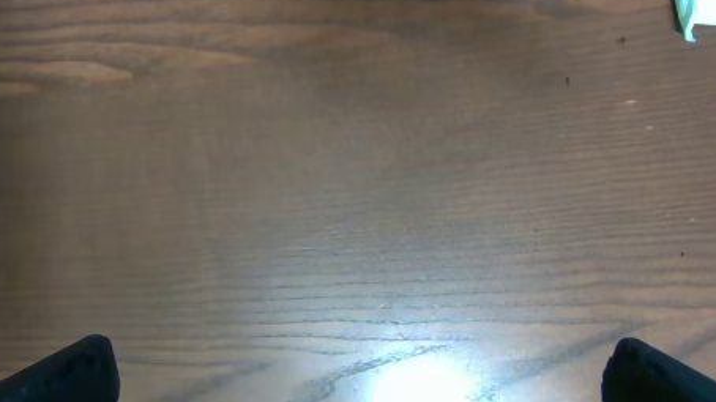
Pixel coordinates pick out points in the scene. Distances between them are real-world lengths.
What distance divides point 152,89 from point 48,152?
0.08 metres

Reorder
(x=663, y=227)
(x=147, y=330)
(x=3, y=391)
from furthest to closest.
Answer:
1. (x=147, y=330)
2. (x=663, y=227)
3. (x=3, y=391)

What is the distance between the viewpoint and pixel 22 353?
32.7 cm

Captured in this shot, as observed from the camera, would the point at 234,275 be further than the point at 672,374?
Yes

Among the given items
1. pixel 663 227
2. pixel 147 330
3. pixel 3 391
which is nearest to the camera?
pixel 3 391

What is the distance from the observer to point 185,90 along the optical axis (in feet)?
1.02

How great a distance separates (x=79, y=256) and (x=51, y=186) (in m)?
0.05

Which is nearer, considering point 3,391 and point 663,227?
point 3,391

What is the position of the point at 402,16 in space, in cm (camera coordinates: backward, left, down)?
(-30.0, -2.7, -10.9)

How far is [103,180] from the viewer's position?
317 millimetres

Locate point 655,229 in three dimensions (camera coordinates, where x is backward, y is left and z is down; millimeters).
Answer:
(-298, -174, 17)

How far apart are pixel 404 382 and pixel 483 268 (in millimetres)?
84

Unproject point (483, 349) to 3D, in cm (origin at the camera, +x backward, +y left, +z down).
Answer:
(-30.9, -7.5, 8.9)

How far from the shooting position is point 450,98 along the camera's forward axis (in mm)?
301

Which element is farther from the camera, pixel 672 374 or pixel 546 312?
pixel 546 312

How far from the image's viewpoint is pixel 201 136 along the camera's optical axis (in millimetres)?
312

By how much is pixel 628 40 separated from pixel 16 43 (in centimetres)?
37.2

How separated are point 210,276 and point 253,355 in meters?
0.06

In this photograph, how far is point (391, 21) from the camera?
0.30 m

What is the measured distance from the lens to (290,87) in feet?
1.01

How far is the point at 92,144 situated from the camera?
316 mm

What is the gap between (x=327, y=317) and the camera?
31.4 centimetres

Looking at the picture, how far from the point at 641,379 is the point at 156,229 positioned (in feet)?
0.95
